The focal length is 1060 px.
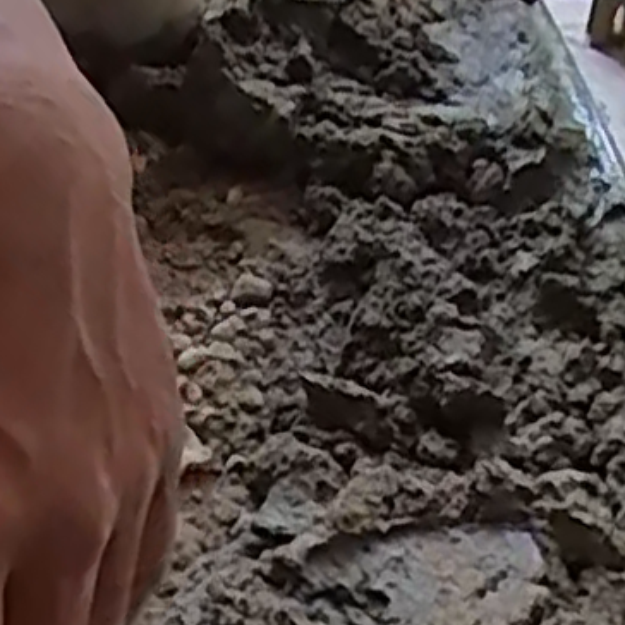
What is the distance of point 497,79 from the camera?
998 millimetres

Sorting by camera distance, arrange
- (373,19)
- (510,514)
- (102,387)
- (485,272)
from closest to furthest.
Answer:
(102,387) < (510,514) < (485,272) < (373,19)

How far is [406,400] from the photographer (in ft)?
2.373

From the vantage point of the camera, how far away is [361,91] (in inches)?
38.20

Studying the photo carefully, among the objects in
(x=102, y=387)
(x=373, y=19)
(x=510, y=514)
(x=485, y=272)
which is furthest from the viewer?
(x=373, y=19)

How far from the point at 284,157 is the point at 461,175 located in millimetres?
155

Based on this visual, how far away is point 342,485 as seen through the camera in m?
0.656

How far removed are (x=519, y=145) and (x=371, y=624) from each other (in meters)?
0.492

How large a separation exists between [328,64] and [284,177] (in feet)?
0.483

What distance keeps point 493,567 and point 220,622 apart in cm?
15.0

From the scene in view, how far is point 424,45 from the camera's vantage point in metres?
1.017

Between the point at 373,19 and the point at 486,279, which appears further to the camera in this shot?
the point at 373,19

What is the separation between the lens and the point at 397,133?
92.7 centimetres

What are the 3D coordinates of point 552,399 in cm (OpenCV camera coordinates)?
(16.0, 5.7, 71.9)

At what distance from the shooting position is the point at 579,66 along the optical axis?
40.41 inches

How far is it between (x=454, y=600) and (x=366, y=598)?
4.6 cm

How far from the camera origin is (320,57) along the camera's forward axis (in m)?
0.990

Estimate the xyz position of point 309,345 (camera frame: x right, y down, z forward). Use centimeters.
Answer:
(-0.2, 2.4, 78.9)

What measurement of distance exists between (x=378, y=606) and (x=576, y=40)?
688mm

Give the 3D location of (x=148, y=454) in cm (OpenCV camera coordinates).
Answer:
(-4.0, 3.4, 25.9)

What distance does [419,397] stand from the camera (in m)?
0.717

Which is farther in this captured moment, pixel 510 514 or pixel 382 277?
pixel 382 277

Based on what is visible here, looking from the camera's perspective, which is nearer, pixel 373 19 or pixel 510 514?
pixel 510 514
